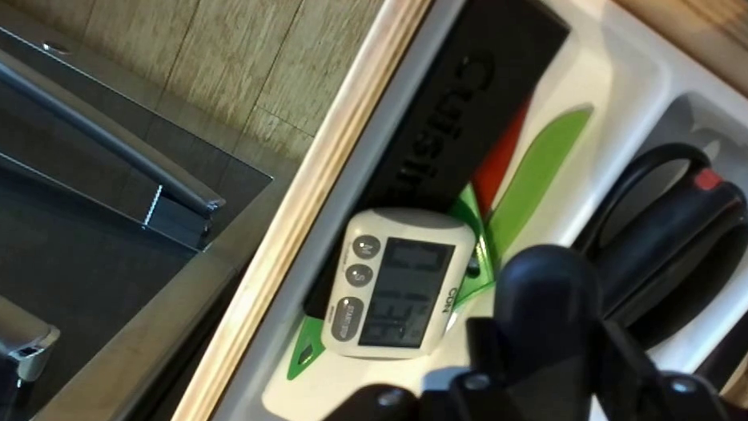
the white digital timer at (408,245) width estimate (millimetres) ... 61
